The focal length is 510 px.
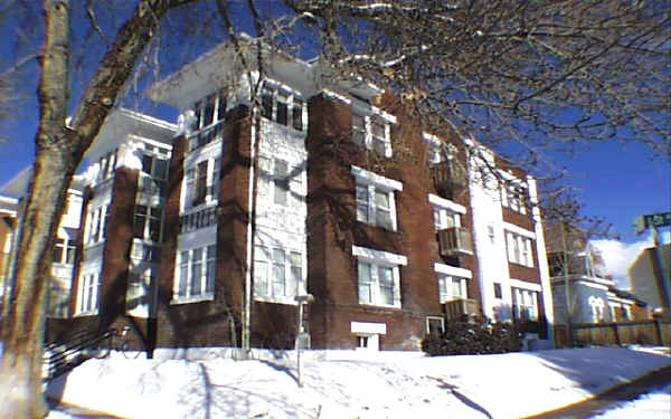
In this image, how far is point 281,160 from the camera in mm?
19031

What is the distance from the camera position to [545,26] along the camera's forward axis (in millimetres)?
7379

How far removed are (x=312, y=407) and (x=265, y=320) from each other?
25.9ft

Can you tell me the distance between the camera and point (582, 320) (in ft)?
117

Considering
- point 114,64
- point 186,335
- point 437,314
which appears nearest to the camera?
point 114,64

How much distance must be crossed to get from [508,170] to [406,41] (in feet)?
13.8

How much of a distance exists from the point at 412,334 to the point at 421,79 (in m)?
12.7

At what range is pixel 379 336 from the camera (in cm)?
1861

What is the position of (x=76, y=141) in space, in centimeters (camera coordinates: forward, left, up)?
(800, 409, 108)

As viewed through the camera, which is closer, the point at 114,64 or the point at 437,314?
the point at 114,64

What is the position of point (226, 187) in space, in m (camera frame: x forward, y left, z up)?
(17.81, 3.84, 0.79)

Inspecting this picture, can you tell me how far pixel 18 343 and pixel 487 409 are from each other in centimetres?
864

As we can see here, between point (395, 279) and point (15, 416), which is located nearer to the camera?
point (15, 416)

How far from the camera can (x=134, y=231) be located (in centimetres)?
2227

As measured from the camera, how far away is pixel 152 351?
20.6m

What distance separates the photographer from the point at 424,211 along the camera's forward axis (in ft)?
73.2

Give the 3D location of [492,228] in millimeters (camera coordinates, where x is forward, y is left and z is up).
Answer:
(26344, -8184, -990)

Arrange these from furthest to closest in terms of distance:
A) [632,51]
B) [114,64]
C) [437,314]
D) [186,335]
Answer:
[437,314]
[186,335]
[114,64]
[632,51]

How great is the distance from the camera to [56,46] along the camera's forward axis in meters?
8.12

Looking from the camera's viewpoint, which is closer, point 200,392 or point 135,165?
point 200,392

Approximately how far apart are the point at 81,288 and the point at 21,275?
57.2 ft

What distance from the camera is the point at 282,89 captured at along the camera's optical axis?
1967cm

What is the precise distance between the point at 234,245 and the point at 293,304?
3.03 metres
